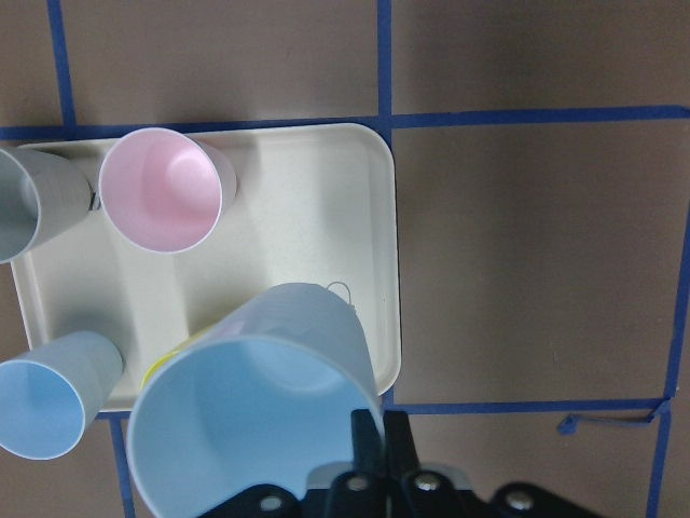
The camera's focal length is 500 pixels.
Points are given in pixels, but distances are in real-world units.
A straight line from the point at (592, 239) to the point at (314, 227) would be 22 cm long.
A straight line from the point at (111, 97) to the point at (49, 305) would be 18 cm long.
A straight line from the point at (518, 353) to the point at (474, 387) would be 5 cm long.
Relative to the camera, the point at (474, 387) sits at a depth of 43 cm.
